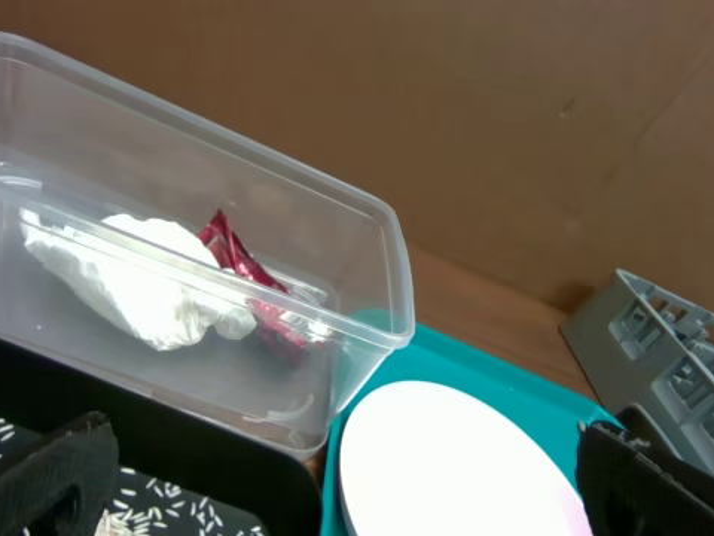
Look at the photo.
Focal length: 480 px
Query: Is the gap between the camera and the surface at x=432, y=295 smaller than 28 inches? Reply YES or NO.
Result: YES.
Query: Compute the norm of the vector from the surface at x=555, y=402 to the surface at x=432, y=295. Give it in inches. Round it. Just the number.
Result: 7
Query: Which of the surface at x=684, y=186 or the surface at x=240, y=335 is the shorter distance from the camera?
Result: surface at x=240, y=335
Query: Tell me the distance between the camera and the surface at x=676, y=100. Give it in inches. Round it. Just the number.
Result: 21
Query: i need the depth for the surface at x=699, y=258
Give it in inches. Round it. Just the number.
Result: 25
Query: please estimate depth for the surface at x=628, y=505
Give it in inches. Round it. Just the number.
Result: 3
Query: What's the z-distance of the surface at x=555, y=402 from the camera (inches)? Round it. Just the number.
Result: 18
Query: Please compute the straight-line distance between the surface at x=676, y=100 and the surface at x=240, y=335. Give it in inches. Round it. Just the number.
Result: 22
